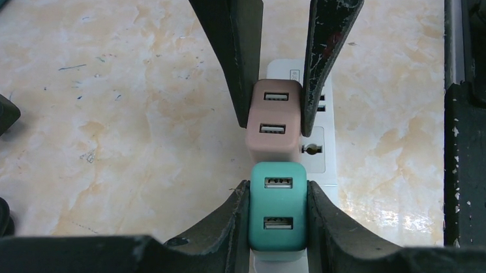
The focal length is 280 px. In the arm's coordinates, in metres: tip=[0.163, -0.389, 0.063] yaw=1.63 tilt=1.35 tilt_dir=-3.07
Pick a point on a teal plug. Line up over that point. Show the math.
Teal plug: at (277, 232)
Spot straight below the gripper: (279, 188)
Gap right in the picture ≈ 0.000 m
Gap up in the picture ≈ -0.028 m
Picture right, in the arm's axes = (cos(yaw), sin(yaw)) = (cos(1.63), sin(1.63)) = (-0.059, 0.998)
Picture up, in the arm's axes = (-sin(yaw), cos(yaw)) = (-0.998, -0.059)
Move = gap right · picture right + gap up · picture up = 0.000 · (-0.059, 0.998) + (-0.028) · (-0.998, -0.059) = (0.028, 0.002) m
New position = tip + move = (0.163, -0.389) + (0.028, 0.002) = (0.191, -0.387) m
Length of the move = √(0.028² + 0.002²) = 0.028 m
Already lined up (within 0.02 m)? 0.028 ≥ 0.02, so no
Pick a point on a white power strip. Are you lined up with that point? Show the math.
White power strip: at (289, 272)
Spot straight below the gripper: (279, 188)
Gap right in the picture ≈ 0.004 m
Gap up in the picture ≈ -0.038 m
Picture right, in the arm's axes = (cos(yaw), sin(yaw)) = (cos(1.63), sin(1.63)) = (-0.059, 0.998)
Picture up, in the arm's axes = (-sin(yaw), cos(yaw)) = (-0.998, -0.059)
Move = gap right · picture right + gap up · picture up = 0.004 · (-0.059, 0.998) + (-0.038) · (-0.998, -0.059) = (0.038, 0.006) m
New position = tip + move = (0.163, -0.389) + (0.038, 0.006) = (0.201, -0.383) m
Length of the move = √(0.038² + 0.006²) = 0.038 m
Lined up (within 0.02 m)? 0.038 ≥ 0.02, so no
